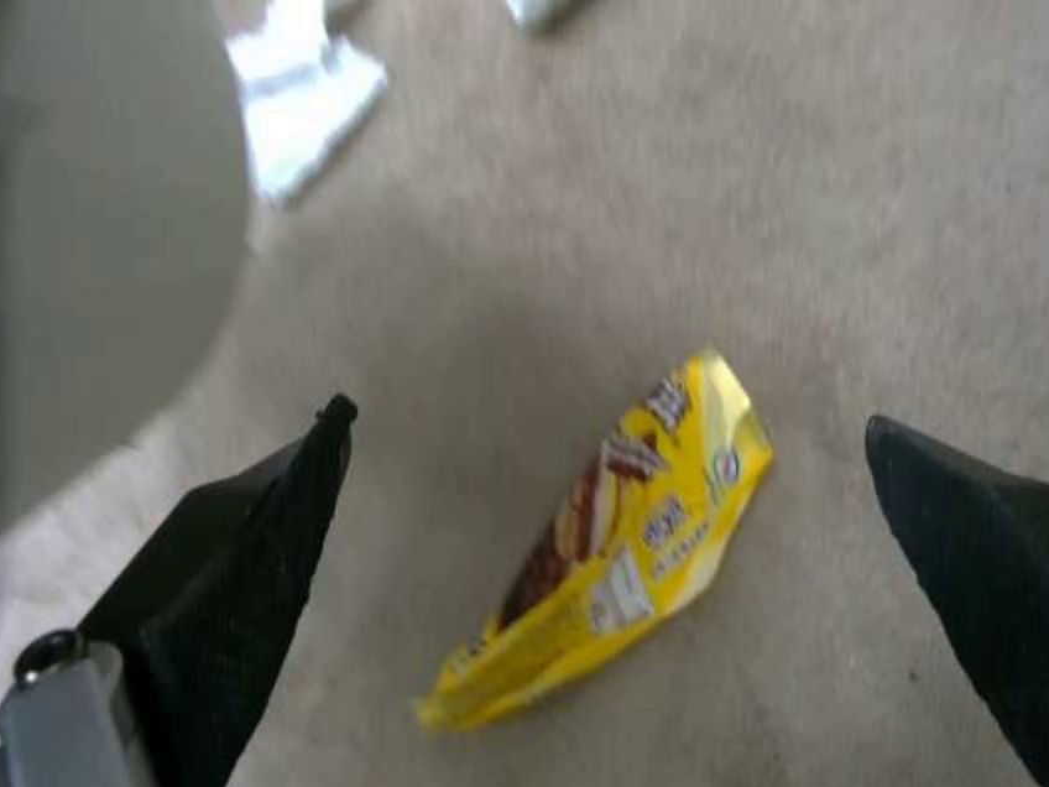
[INFO] the yellow wrapper camera range (centimeters): 27.3
[INFO] the yellow wrapper physical width (centimeters): 6.6
